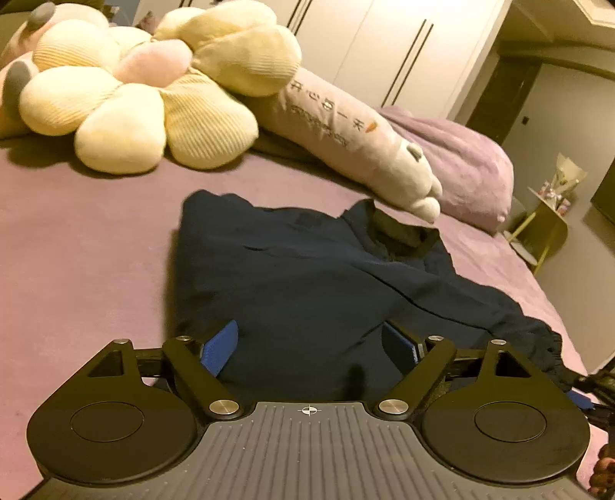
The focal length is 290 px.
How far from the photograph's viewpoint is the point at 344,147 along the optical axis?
513 millimetres

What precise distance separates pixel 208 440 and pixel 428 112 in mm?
2186

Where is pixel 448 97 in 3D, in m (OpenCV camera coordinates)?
(1.010, -1.116, 1.671)

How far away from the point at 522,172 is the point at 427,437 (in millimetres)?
2966

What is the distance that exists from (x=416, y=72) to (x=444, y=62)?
0.236 m

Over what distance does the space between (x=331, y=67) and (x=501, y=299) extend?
1820mm

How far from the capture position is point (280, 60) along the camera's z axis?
39.4 centimetres

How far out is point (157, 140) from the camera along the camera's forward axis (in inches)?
13.79

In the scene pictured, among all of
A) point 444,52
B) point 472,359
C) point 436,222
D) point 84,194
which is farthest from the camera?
point 444,52

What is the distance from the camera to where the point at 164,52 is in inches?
15.03

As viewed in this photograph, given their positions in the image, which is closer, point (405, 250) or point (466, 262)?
point (405, 250)

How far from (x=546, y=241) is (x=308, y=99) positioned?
2.181 metres

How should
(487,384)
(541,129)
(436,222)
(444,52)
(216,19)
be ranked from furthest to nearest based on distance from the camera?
(541,129) → (444,52) → (436,222) → (216,19) → (487,384)

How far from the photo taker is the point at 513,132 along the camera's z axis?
7.437 feet

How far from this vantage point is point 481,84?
2.774m

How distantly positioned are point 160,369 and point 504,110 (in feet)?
12.088

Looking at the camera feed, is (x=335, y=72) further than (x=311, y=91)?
Yes

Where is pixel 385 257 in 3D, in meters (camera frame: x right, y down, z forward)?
(0.098, 0.005, 0.356)

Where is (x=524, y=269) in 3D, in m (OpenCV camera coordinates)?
(0.614, 0.046, 0.648)

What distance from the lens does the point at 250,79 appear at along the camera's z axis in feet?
1.328

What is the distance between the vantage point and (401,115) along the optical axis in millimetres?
720

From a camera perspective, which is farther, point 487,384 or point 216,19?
point 216,19

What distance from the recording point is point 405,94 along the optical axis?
5.571 ft
